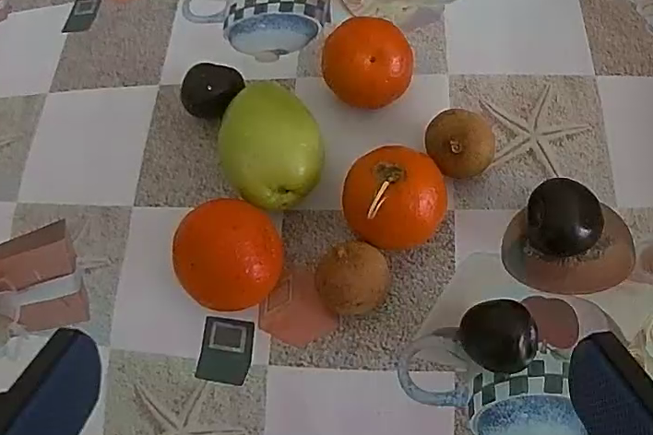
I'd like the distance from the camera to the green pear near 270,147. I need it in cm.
about 20.2 cm

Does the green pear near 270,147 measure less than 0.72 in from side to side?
no

